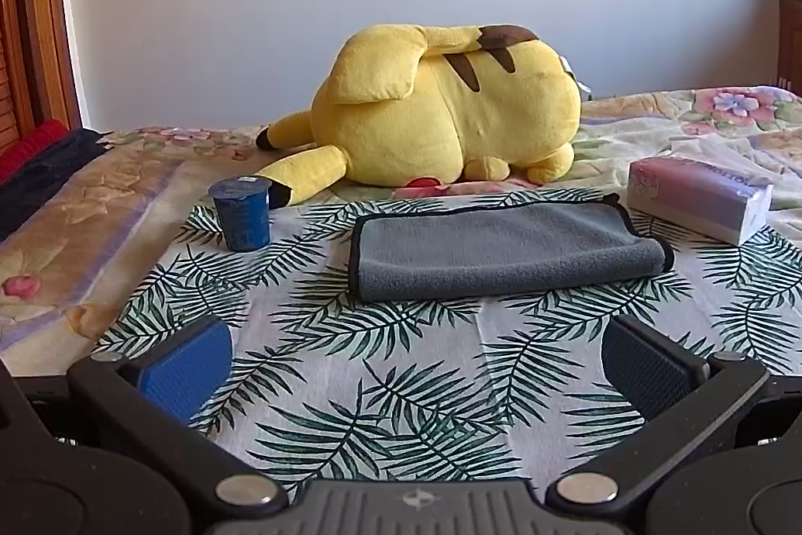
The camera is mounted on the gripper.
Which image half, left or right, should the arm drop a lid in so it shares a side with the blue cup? left
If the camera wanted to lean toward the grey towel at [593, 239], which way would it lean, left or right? right
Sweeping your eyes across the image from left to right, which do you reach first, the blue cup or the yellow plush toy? the blue cup
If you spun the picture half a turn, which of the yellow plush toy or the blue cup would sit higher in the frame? the blue cup
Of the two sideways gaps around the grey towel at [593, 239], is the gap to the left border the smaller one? no
